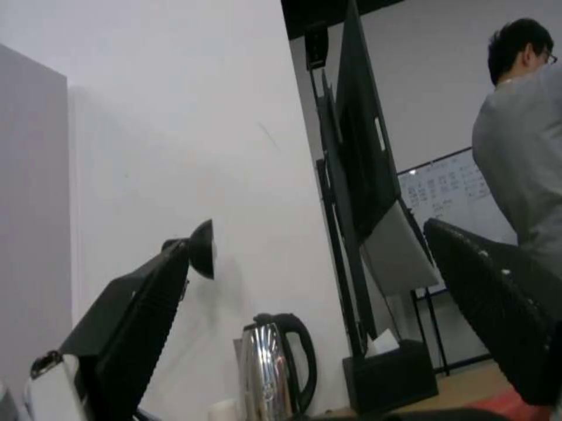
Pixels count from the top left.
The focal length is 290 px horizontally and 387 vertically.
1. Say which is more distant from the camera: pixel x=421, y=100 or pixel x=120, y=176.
Pixel x=421, y=100, I'd say.
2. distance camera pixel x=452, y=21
I'd estimate 3423 mm.
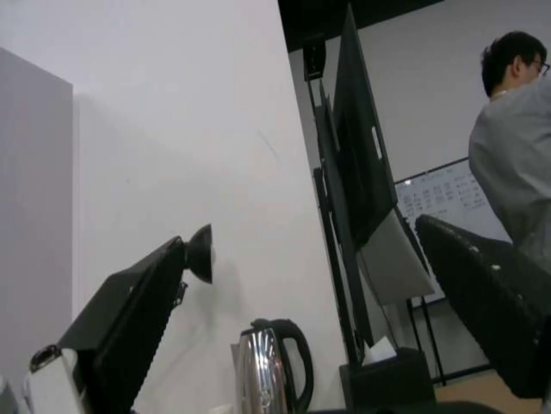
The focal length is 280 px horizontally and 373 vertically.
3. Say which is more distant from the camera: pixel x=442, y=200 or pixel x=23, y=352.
Pixel x=442, y=200, I'd say.
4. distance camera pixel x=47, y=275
I'd estimate 877 mm.
